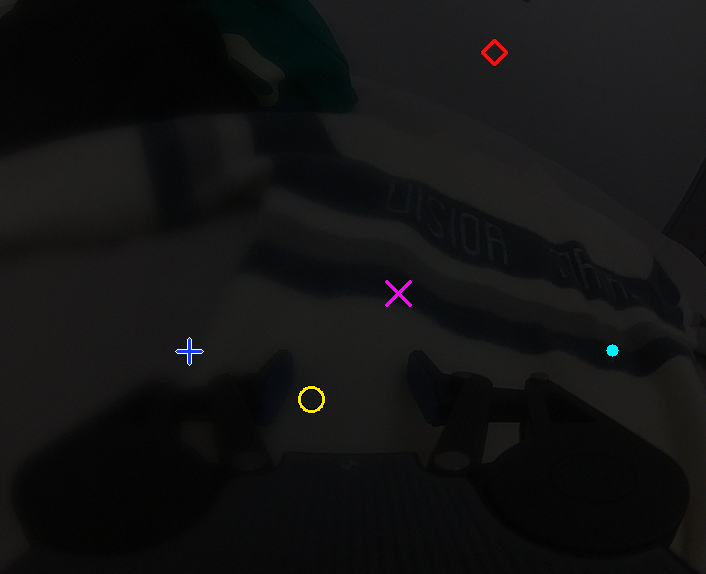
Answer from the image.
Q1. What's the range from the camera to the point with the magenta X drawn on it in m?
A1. 0.212 m.

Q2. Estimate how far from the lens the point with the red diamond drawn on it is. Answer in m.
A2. 1.215 m.

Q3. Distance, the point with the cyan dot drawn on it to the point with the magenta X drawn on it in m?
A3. 0.204 m.

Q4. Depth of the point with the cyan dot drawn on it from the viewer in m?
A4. 0.236 m.

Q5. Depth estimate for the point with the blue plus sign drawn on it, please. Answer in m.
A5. 0.172 m.

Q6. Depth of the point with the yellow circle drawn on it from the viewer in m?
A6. 0.150 m.

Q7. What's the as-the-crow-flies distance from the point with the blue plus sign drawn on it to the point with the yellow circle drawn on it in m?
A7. 0.075 m.

